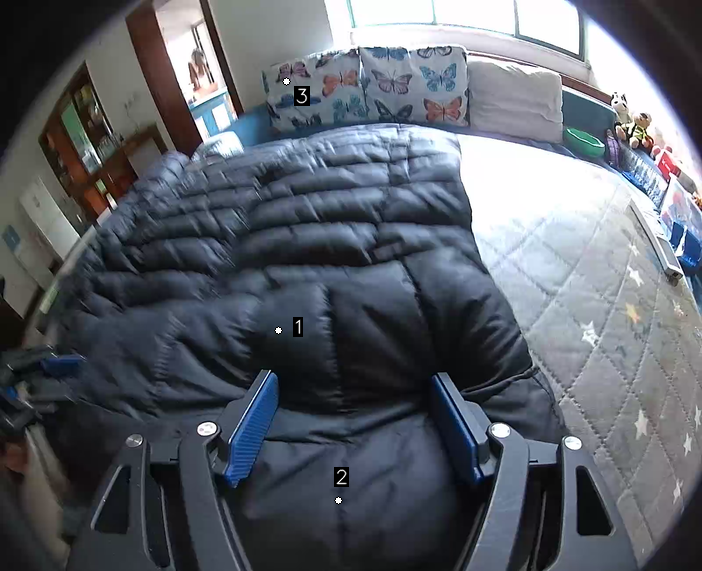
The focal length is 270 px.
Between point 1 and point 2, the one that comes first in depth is point 2.
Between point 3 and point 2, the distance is 162.8 centimetres.
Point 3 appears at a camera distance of 105.6 centimetres.
